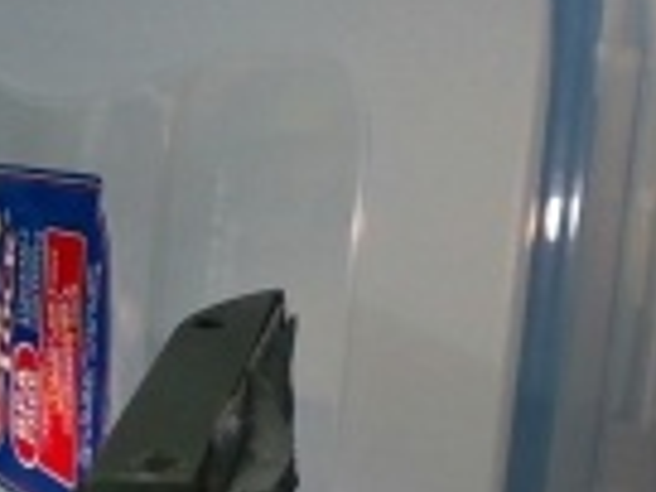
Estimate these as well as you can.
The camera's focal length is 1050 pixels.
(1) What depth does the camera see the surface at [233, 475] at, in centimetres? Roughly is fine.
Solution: Approximately 8 cm
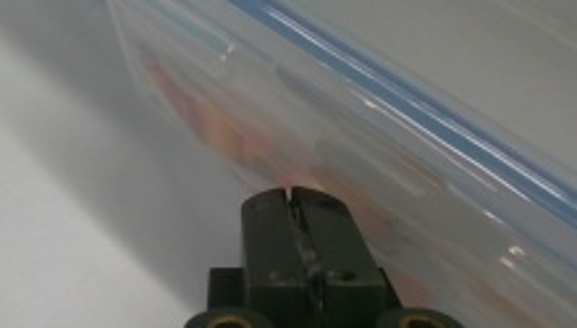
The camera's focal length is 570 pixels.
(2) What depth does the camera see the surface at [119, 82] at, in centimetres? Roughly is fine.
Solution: Approximately 20 cm
